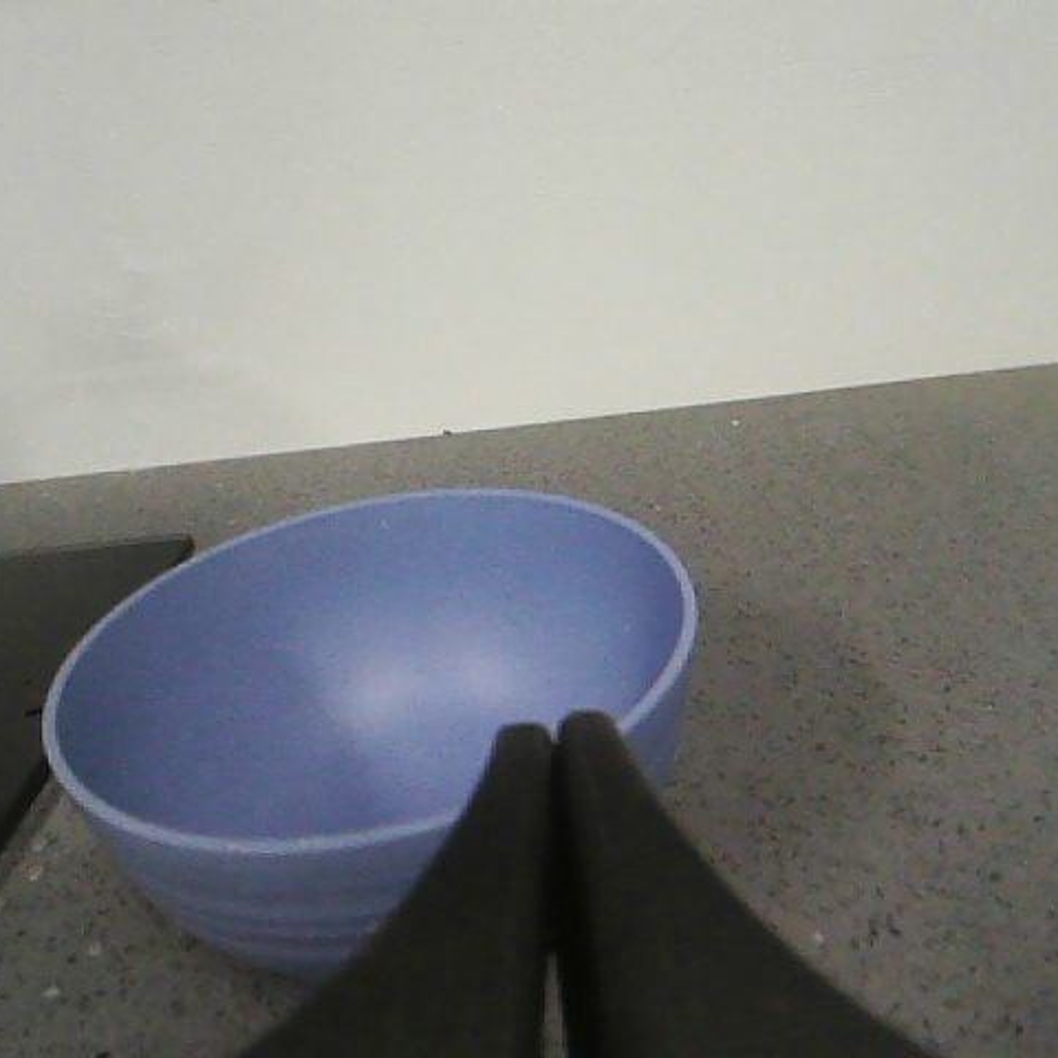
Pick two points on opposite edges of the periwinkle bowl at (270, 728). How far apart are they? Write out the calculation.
Actual size: about 14.3 cm
Edges: (111, 852), (654, 536)
Apparent size = sqrt((654 - 111)^2 + (852 - 536)^2) = 628 px
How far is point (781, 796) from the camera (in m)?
0.292
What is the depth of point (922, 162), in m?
0.526
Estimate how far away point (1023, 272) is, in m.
0.551
